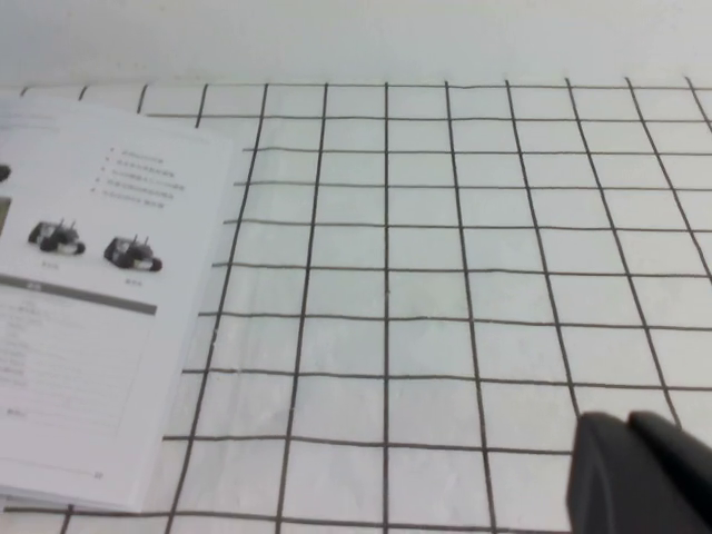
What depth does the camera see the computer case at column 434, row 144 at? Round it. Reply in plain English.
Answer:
I'd need a view that shows the computer case, and this one doesn't.
Can you tell how far the page at column 90, row 289 is from the camera? A rough figure will do. Reply in plain English.
Answer:
The page at column 90, row 289 sits 368 mm from the camera.
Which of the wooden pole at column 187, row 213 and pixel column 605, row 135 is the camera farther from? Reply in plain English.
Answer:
I can't tell, because I don't see any wooden pole.
Estimate the distance between the camera and pixel column 704, row 386. A rough figure will do. Reply in plain English.
Answer:
Along the camera's viewing axis, pixel column 704, row 386 is 343 mm out.
What's the camera's distance to pixel column 94, row 122? A rough figure will do. Reply in plain English.
Answer:
Looking through the camera, pixel column 94, row 122 is about 456 mm away.
